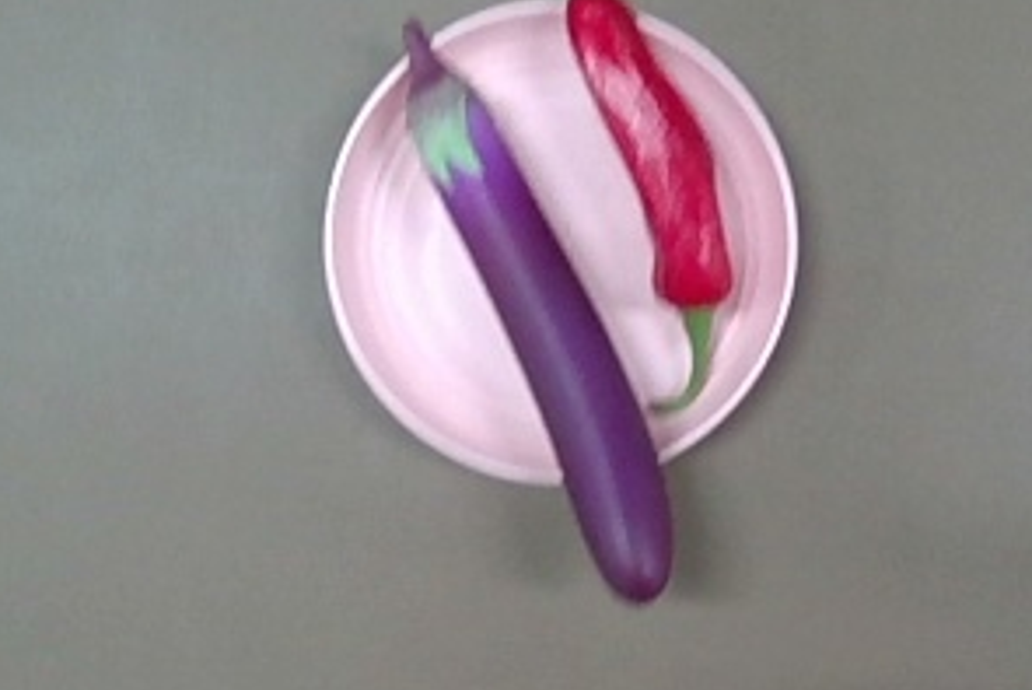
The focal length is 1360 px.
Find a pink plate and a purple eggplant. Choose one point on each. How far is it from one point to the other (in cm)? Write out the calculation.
Pink plate: at (425, 337), depth ≈ 58.8 cm
Purple eggplant: at (603, 443), depth ≈ 54.1 cm
Gap across the image ≈ 9.3 cm
Depth gap = 58.8 − 54.1 = 4.7 cm
Total distance = √(gap across the image² + depth gap²) = √(9.3² + 4.7²) = 10.4 cm
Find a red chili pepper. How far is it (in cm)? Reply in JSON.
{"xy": [659, 134], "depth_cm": 53.7}
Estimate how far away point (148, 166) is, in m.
0.585
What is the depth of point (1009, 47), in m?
0.585
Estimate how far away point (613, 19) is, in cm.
53.3
